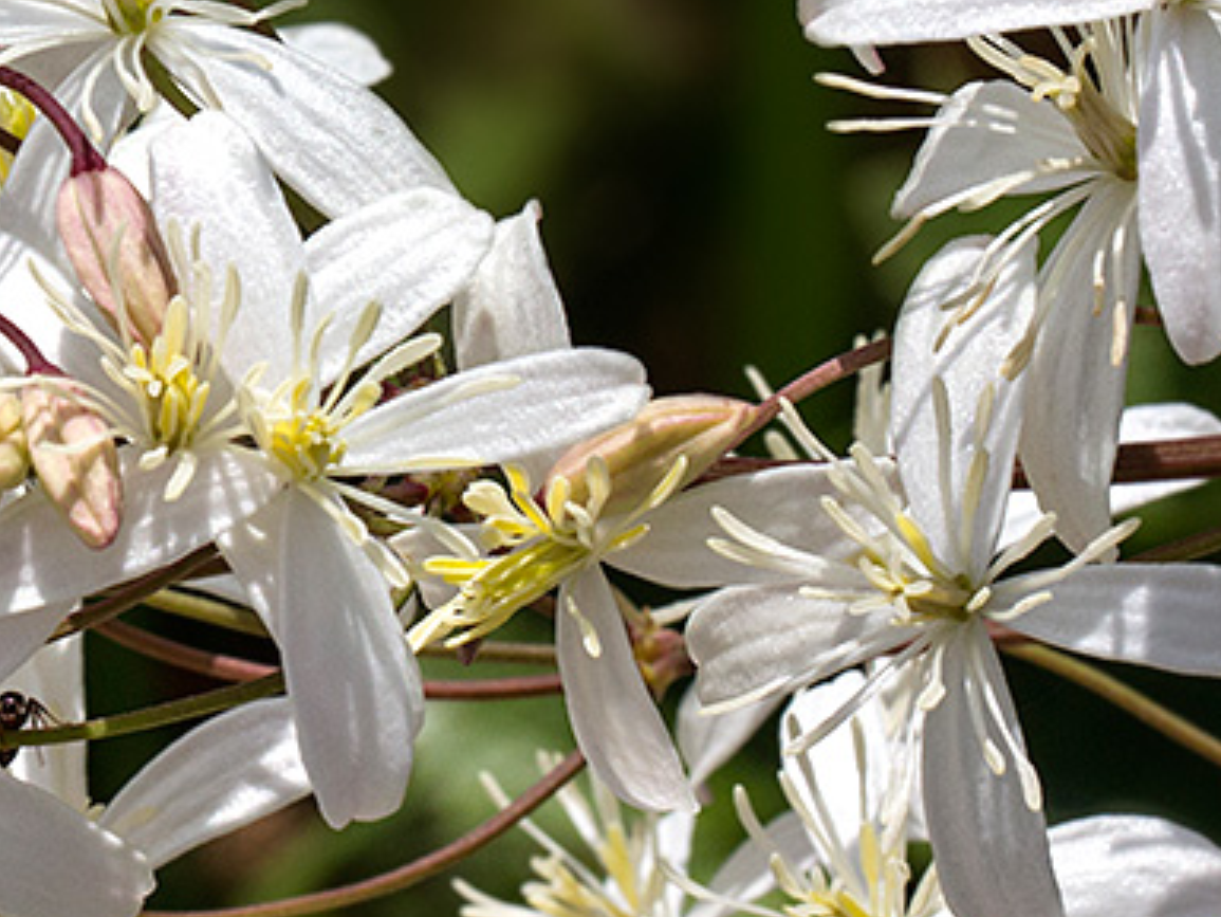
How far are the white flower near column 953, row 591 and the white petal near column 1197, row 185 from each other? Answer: 3.7 centimetres
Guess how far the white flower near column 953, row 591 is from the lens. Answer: 28.1 centimetres
